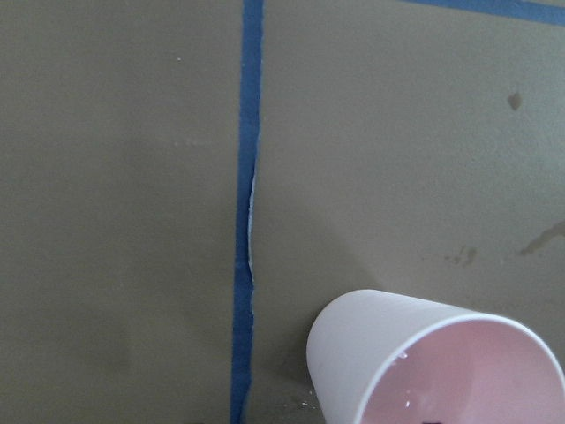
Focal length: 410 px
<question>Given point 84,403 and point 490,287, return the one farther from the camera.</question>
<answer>point 490,287</answer>
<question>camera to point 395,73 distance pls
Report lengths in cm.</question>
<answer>20.7 centimetres</answer>
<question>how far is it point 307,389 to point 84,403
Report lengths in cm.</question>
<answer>10.2 centimetres</answer>
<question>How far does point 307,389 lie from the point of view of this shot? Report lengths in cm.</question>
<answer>20.2 centimetres</answer>
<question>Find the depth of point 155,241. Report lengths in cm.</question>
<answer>18.4 centimetres</answer>
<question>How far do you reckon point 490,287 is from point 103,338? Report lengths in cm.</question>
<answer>19.6 centimetres</answer>
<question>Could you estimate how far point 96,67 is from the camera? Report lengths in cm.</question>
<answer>17.7 centimetres</answer>
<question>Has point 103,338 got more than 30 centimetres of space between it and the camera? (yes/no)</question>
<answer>no</answer>
